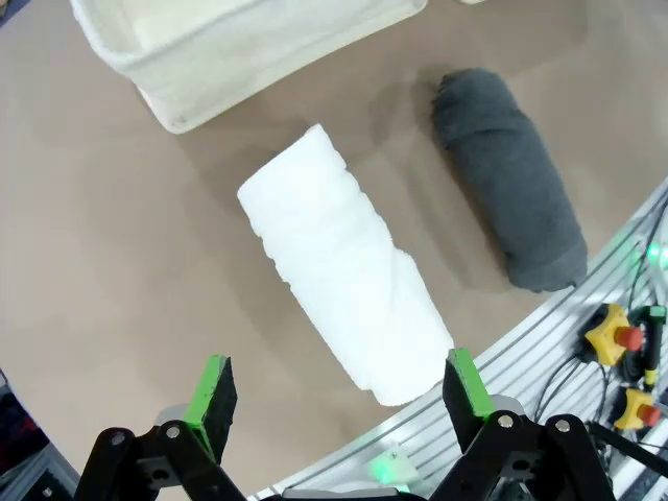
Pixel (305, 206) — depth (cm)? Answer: Around 25.1 centimeters.
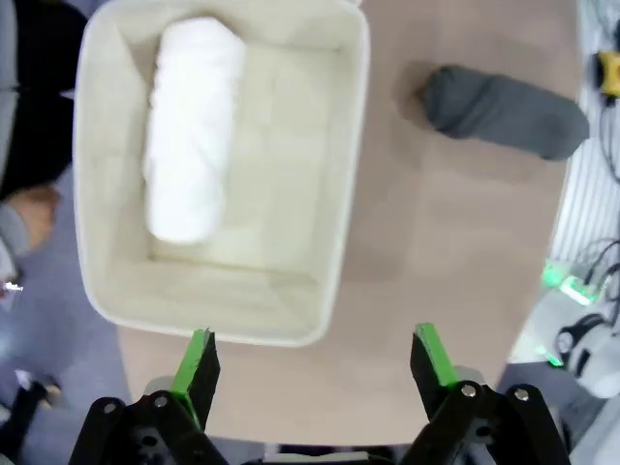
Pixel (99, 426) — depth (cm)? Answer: Around 7.8 centimeters.
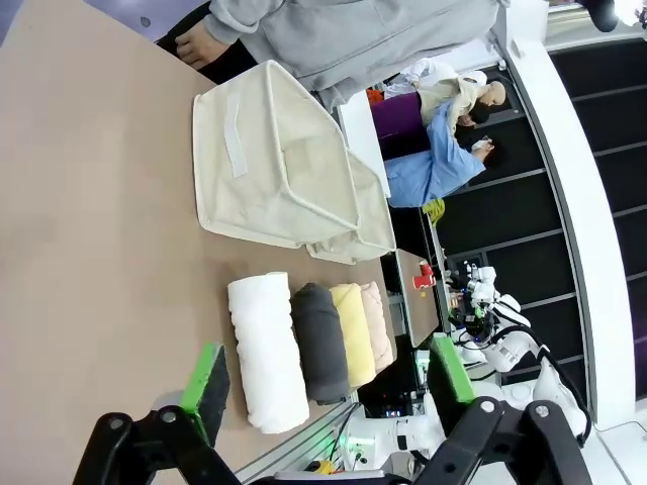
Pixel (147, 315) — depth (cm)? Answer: Around 35.4 centimeters.
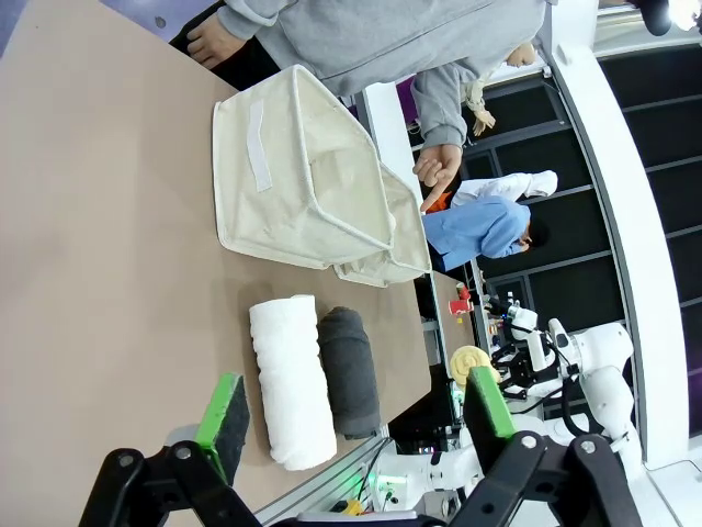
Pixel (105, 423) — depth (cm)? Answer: Around 27.1 centimeters.
